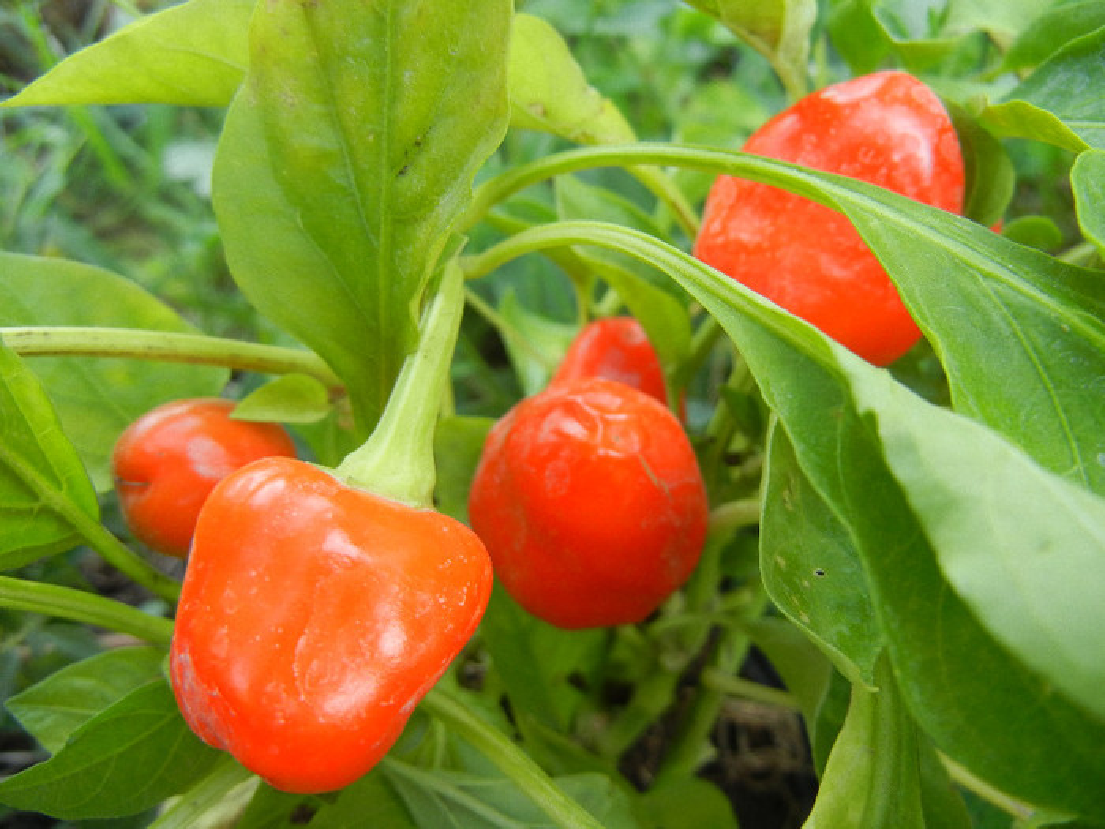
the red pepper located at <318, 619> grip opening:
1 inch.
